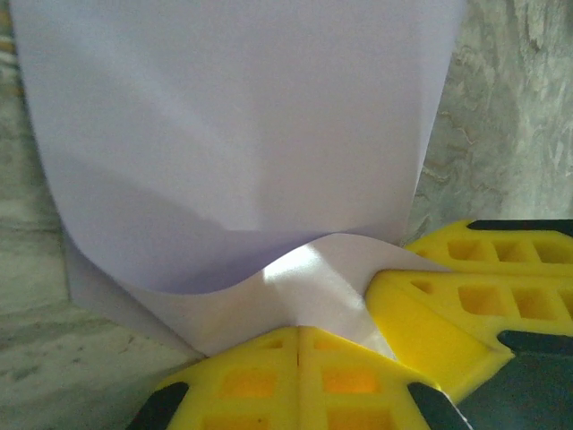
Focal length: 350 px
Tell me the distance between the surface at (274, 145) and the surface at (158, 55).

About 28 mm.

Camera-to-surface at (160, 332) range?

About 65 mm.

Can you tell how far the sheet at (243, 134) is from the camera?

About 68 mm.

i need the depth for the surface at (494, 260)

About 102 mm.

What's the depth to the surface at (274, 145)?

About 74 mm.

